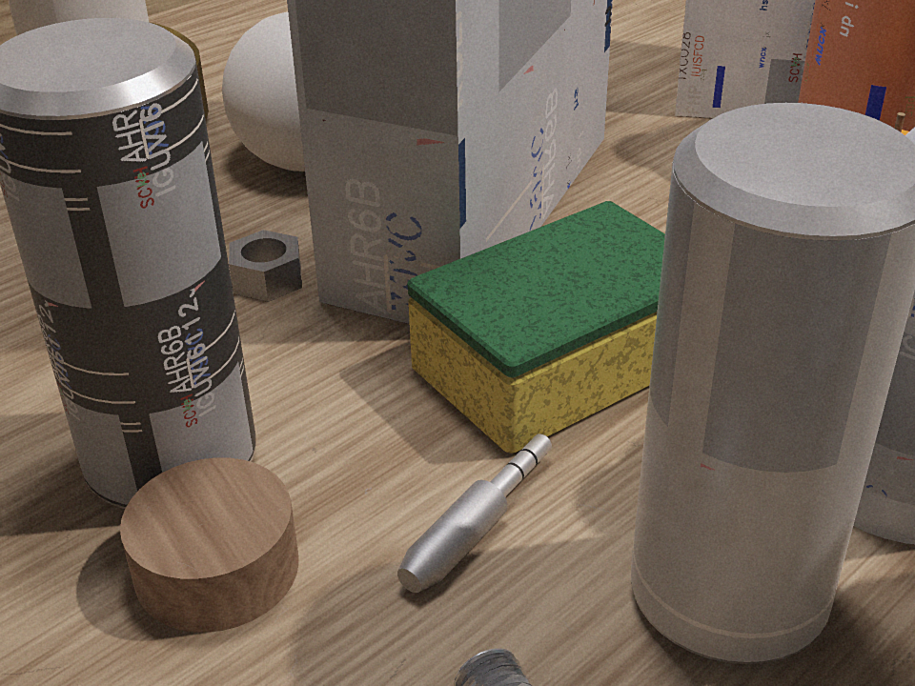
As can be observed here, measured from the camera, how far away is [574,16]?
1.476ft

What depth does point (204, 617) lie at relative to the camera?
12.13 inches

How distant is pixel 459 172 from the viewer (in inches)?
14.79

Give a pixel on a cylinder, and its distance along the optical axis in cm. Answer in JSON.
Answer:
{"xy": [211, 544], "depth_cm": 30.8}

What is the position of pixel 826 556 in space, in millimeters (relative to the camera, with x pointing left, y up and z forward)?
(-88, -51, 278)

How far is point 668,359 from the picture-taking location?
260 millimetres

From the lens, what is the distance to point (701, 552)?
0.278m

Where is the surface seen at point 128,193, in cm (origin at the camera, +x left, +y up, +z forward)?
(7.9, 3.6, 28.2)

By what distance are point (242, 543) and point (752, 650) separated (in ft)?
0.436

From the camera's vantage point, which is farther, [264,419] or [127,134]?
[264,419]

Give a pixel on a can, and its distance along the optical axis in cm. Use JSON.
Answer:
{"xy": [124, 247], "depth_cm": 28.9}

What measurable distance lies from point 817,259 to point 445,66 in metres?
0.165

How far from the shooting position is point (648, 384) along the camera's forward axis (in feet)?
1.272

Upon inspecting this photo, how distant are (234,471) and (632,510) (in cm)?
11.6

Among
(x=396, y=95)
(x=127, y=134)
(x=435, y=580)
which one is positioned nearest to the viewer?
(x=127, y=134)

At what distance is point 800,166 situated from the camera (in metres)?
0.233

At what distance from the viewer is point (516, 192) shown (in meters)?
0.433

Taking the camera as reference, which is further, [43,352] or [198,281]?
[43,352]

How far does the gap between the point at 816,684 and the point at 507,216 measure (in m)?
0.202
